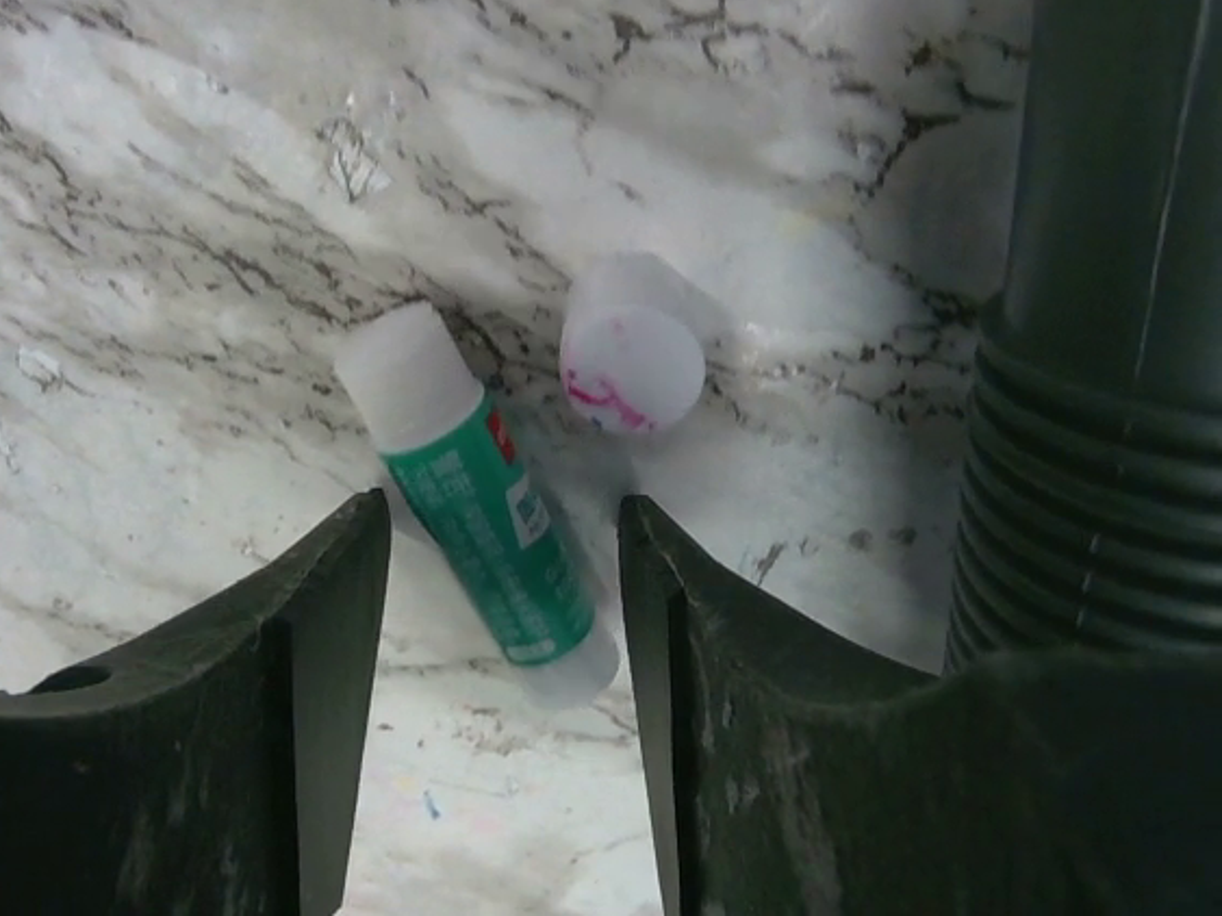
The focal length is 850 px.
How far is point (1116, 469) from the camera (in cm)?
8.5
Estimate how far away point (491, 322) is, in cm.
13.6
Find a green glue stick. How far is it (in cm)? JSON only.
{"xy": [443, 439], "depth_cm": 12.6}
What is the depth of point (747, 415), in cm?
14.1
